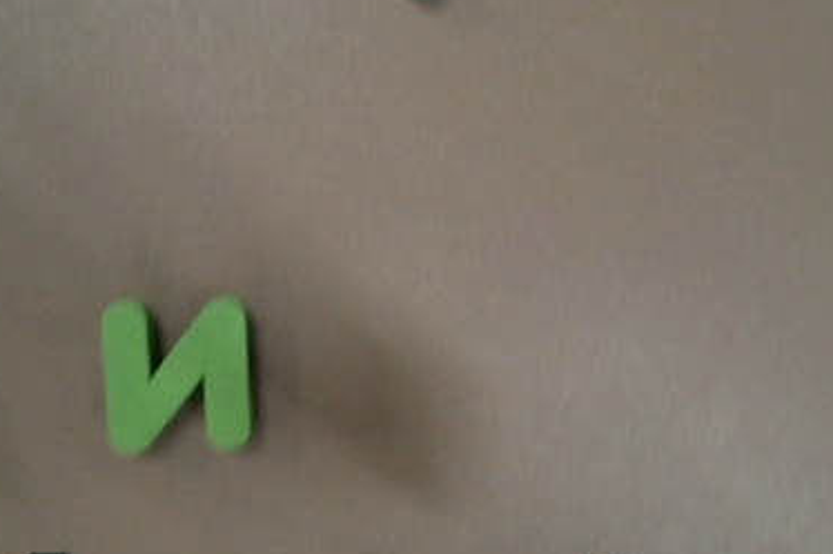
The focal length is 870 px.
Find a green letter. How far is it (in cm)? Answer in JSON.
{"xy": [206, 357], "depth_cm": 18.3}
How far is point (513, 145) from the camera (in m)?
0.189
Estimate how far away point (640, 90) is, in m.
0.190
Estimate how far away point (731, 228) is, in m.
0.194
